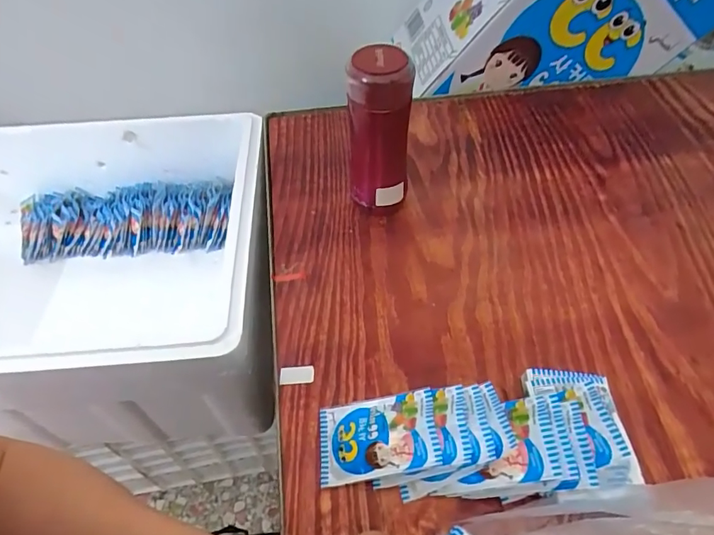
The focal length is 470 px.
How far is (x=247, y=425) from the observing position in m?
0.588

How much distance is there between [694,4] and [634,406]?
60.6cm

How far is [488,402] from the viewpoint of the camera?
386mm

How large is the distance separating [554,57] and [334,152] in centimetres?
38.1

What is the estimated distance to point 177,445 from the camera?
79.7 cm

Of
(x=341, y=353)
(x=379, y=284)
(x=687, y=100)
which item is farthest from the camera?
(x=687, y=100)

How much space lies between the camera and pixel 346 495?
1.248 feet

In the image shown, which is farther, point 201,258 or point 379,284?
point 201,258

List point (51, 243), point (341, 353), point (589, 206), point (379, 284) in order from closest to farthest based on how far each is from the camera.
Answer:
point (341, 353)
point (379, 284)
point (589, 206)
point (51, 243)

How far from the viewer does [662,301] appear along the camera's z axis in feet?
1.607

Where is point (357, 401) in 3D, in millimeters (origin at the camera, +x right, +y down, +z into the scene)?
(1, 122, 422)

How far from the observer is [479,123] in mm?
684

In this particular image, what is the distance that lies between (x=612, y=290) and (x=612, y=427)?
0.622ft

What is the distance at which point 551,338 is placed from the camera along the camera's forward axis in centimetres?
46.5

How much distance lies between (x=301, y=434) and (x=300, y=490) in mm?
45

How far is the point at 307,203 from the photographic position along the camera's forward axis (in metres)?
0.591

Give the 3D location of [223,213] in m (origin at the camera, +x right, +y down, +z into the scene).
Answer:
(-0.218, -0.089, 0.763)

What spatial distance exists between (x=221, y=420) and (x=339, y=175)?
34.3 cm

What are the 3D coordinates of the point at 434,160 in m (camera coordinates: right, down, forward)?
(0.107, -0.146, 0.639)

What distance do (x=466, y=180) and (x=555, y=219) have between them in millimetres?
120

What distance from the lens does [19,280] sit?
80.4cm

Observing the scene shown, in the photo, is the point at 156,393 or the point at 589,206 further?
the point at 589,206

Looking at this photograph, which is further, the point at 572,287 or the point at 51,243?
the point at 51,243
